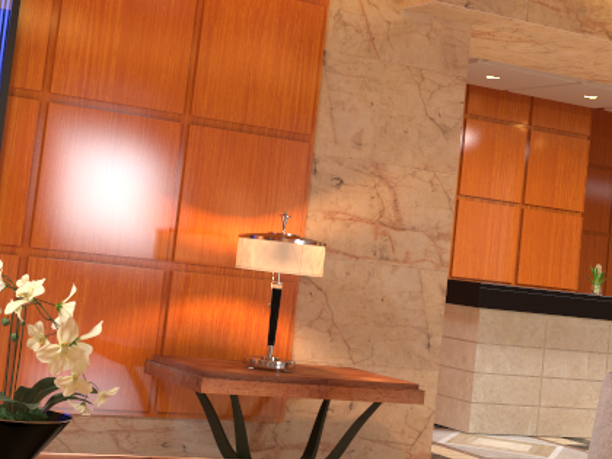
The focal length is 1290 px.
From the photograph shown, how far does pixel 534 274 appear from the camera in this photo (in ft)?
43.0

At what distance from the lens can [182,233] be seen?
23.1 feet

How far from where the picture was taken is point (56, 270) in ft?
22.0

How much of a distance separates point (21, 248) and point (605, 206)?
10.4 meters

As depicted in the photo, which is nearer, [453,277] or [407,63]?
[407,63]

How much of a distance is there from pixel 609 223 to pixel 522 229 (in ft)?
10.3

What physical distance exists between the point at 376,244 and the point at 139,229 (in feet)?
4.98

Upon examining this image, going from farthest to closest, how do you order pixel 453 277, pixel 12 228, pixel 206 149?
pixel 453 277, pixel 206 149, pixel 12 228

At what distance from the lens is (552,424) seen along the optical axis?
10.4 meters

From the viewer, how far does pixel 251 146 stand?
7.21 metres

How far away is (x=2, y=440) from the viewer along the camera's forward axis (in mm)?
3666

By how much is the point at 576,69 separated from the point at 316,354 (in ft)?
10.3

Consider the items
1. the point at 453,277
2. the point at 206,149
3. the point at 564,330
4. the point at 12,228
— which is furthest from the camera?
the point at 453,277

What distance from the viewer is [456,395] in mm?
10165

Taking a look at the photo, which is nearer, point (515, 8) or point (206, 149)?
point (206, 149)

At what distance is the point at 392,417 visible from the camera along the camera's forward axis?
25.5 ft

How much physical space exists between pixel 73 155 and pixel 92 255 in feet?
1.77

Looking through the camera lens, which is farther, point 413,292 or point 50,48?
point 413,292

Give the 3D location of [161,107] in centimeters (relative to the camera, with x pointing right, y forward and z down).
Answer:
(-78, 694, -66)

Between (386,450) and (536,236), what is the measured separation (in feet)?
19.0

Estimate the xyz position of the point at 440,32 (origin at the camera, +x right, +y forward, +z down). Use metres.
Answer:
(0.83, 7.85, -1.21)

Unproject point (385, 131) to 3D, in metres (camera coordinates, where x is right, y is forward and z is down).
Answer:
(0.47, 7.68, -0.58)

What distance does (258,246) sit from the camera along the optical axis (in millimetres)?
6472
